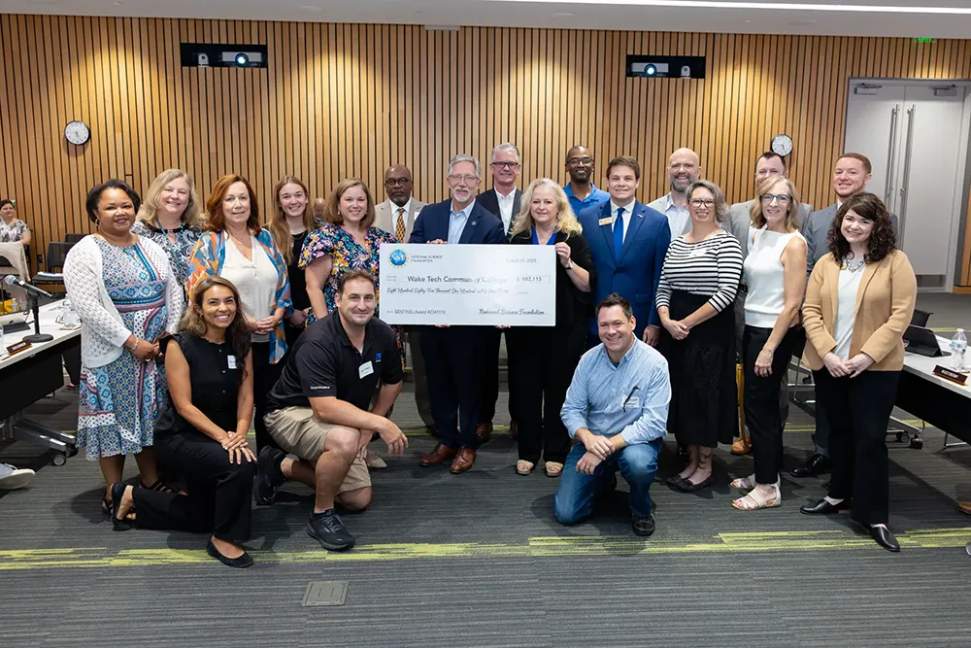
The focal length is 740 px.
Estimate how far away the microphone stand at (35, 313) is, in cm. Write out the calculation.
Endpoints: (31, 294), (46, 342)
True span ≈ 28.7 cm
Apparent span = √((46 − 31)² + (342 − 294)²) = 50 px
Distance = focal length × true span / apparent span = 740 × 28.7 / 50 = 424.8 cm
